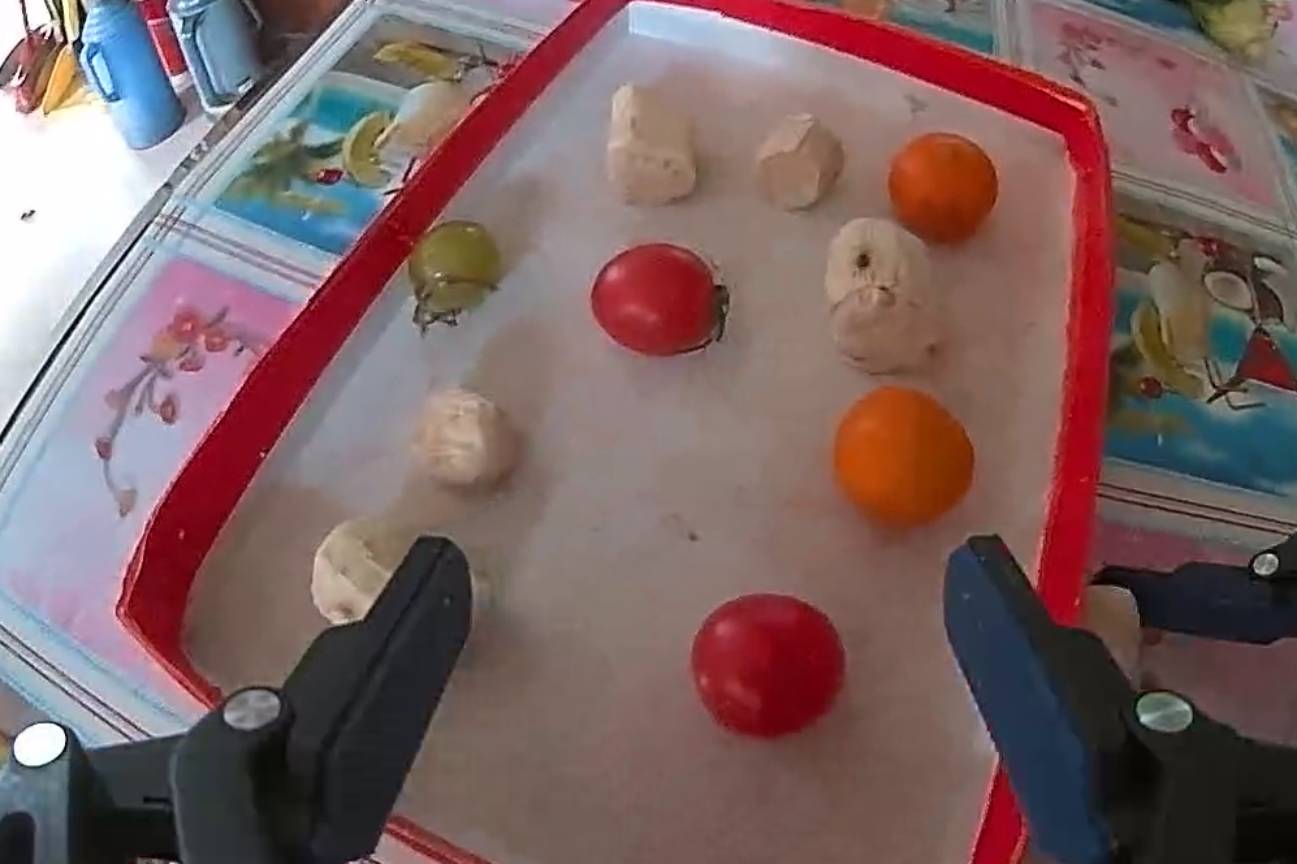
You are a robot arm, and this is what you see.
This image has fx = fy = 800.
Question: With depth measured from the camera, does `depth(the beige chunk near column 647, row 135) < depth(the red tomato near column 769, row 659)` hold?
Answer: no

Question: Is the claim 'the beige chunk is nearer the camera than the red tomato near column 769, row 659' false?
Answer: yes

